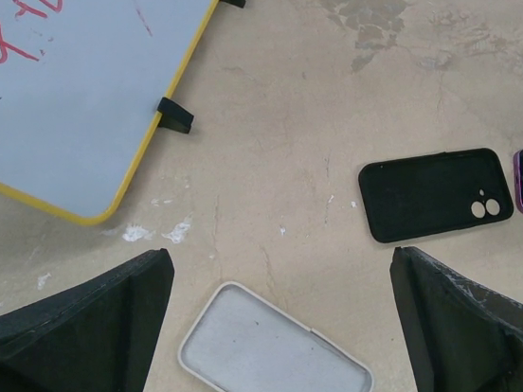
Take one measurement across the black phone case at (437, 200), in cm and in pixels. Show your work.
Real size ≈ 7.5 cm
Opposite edges: (429, 155), (443, 231)
Apparent size = sqrt((443 - 429)^2 + (231 - 155)^2) = 77 px
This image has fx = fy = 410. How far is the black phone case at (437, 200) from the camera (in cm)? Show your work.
Depth = focal length * real size / apparent size = 410 * 7.5 / 77 = 39.9 cm
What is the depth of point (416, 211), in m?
0.39
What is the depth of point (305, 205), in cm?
36.8
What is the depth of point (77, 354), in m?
0.09
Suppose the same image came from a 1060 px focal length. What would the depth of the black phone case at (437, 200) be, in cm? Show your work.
Depth = focal length * real size / apparent size = 1060 * 7.5 / 77 = 103.2 cm
